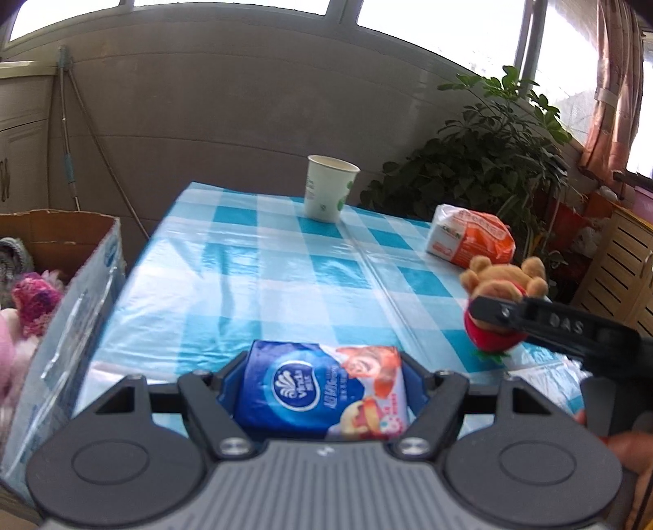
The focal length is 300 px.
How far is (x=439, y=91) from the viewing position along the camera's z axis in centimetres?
79.4

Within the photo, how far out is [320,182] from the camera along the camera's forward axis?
37.6 cm

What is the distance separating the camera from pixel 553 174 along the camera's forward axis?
66.3 cm

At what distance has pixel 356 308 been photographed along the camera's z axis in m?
0.255

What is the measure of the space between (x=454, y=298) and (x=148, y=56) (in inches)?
41.02

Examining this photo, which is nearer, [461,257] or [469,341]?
[469,341]

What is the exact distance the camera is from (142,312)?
0.182 meters

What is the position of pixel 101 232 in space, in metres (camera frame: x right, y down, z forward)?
(-0.242, -0.058, 0.260)

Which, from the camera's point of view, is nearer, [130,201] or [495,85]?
[495,85]

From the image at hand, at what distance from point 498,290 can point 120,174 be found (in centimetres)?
106.6

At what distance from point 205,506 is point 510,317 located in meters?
0.187

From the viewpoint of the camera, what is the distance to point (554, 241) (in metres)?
0.859

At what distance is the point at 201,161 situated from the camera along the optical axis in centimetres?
83.3

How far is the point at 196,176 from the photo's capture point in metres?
0.856

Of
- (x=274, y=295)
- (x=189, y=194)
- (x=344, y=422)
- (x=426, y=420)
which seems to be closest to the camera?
(x=426, y=420)

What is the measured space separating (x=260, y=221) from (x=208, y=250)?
0.101 metres

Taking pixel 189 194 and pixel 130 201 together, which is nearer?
pixel 189 194

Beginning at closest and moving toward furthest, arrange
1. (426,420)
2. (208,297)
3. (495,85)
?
(426,420), (208,297), (495,85)

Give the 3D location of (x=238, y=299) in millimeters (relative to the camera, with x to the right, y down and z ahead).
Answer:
(-66, 11, 225)

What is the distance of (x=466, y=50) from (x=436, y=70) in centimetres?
18.2

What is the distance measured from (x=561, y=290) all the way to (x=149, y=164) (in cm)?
158.9

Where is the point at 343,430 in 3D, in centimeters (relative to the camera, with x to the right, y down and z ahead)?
(0.7, 5.2, 10.0)

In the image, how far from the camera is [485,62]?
76.1 cm
